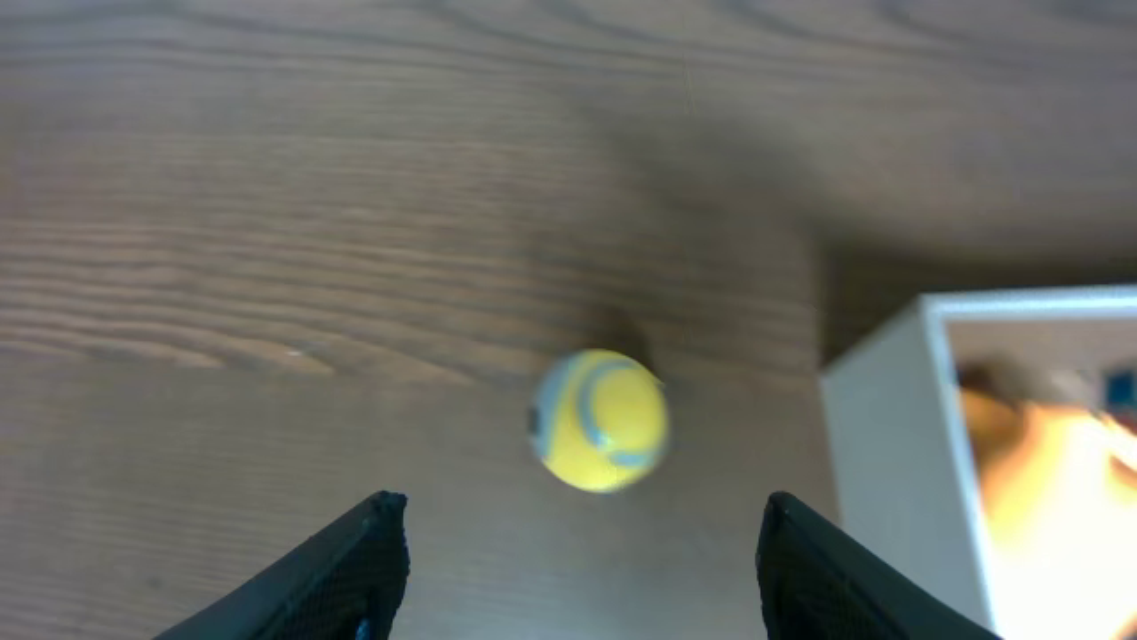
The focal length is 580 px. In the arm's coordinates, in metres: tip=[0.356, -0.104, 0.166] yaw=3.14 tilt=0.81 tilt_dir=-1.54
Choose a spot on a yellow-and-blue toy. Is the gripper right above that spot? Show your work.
Yellow-and-blue toy: at (597, 420)
Going straight down, the gripper lands at: (585, 533)
Error right in the image ≈ 0.005 m
Error up in the image ≈ 0.040 m
Image right, in the arm's axes = (cos(yaw), sin(yaw)) = (cos(3.14), sin(3.14)) = (-1.000, 0.002)
Image up, in the arm's axes = (-sin(yaw), cos(yaw)) = (-0.002, -1.000)
Move = error right * image right + error up * image up = 0.005 * (-1.000, 0.002) + 0.040 * (-0.002, -1.000) = (-0.005, -0.040) m
New position = tip + move = (0.356, -0.104) + (-0.005, -0.040) = (0.351, -0.144) m
Distance to move = sqrt((-0.005)^2 + (-0.040)^2) = 0.040 m
Lined up (within 0.02 m)? 0.040 >= 0.02, so no
